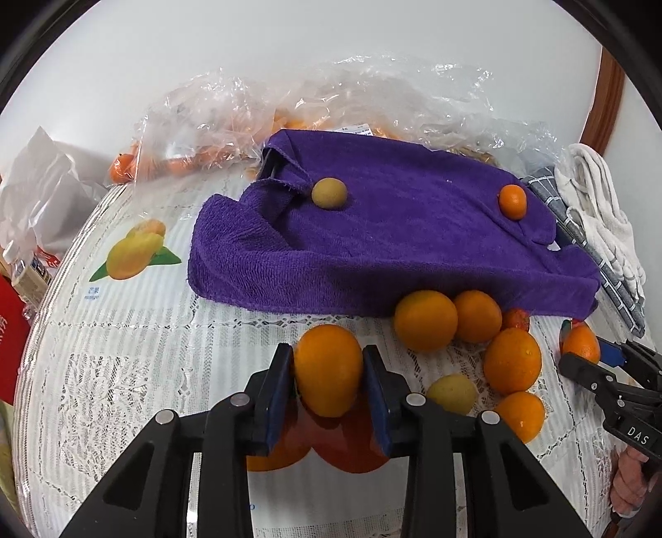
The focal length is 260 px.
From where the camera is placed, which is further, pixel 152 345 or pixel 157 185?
pixel 157 185

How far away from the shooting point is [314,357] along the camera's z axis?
9.9 centimetres

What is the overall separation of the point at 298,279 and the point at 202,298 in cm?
6.5

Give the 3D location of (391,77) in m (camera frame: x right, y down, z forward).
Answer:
(0.089, -0.292, 0.256)

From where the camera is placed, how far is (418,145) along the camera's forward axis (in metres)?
0.25

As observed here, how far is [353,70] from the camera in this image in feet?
0.83

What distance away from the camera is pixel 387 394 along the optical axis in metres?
0.08

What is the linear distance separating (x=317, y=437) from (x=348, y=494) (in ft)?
0.10

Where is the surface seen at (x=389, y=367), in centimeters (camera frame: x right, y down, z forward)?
(3.2, 4.2, 12.6)

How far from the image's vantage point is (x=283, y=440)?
9.9 cm

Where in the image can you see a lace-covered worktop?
(124, 372)

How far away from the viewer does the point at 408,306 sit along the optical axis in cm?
12.1

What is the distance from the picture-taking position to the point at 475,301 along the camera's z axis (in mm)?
124

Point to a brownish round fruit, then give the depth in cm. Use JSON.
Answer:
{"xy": [328, 193], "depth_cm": 18.5}

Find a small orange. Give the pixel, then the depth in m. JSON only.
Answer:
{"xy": [512, 201], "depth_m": 0.222}

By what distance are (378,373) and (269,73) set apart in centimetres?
38.1

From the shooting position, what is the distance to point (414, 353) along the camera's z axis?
0.435ft

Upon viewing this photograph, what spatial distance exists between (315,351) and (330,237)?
97mm

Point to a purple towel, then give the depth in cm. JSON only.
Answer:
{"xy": [414, 248], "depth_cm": 18.0}

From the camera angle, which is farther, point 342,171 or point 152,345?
point 342,171

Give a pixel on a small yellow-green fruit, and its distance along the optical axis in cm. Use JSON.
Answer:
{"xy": [452, 392], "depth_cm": 10.1}

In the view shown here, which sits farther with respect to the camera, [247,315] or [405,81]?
[405,81]
